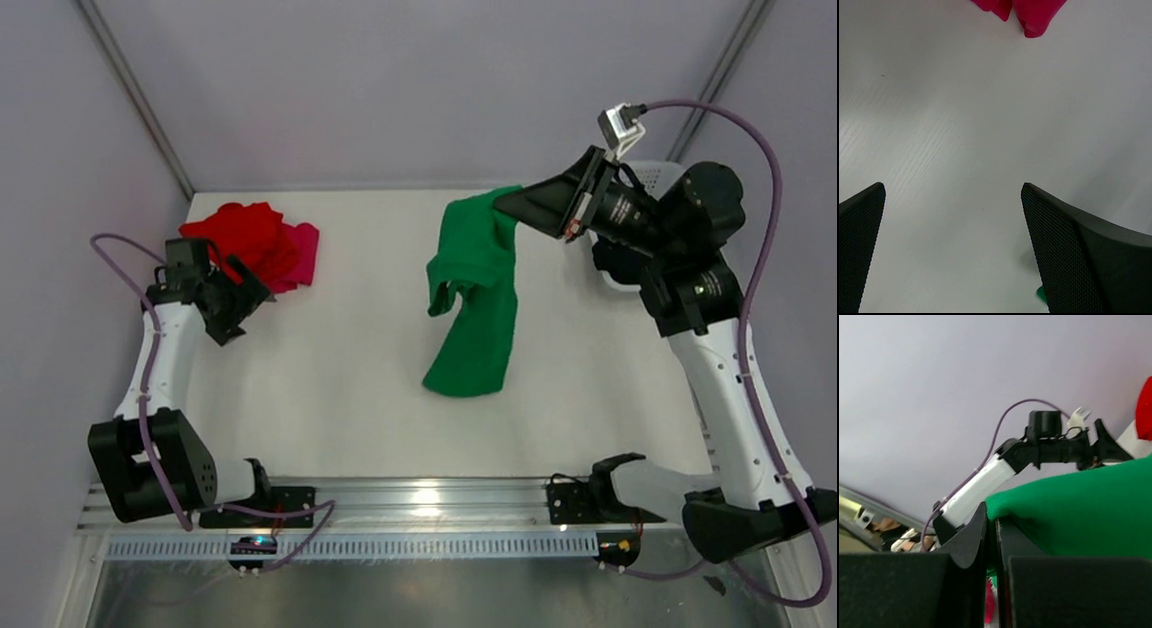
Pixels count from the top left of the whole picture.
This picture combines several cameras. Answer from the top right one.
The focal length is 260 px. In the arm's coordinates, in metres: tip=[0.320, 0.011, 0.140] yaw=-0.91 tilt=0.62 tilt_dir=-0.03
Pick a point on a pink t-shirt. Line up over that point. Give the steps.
Pink t-shirt: at (1036, 13)
Going straight down, the gripper lands at: (900, 128)
Gap right in the picture ≈ 0.113 m
Gap up in the picture ≈ 0.103 m
Picture right, in the arm's axes = (cos(yaw), sin(yaw)) = (cos(-0.91), sin(-0.91)) = (0.614, -0.790)
Picture up, in the arm's axes = (-sin(yaw), cos(yaw)) = (0.790, 0.614)
Move = gap right × picture right + gap up × picture up = 0.113 × (0.614, -0.790) + 0.103 × (0.790, 0.614) = (0.151, -0.026) m
New position = tip + move = (0.320, 0.011) + (0.151, -0.026) = (0.471, -0.015) m
Length of the move = √(0.151² + (-0.026)²) = 0.153 m
Already lined up (within 0.02 m)? 0.153 ≥ 0.02, so no
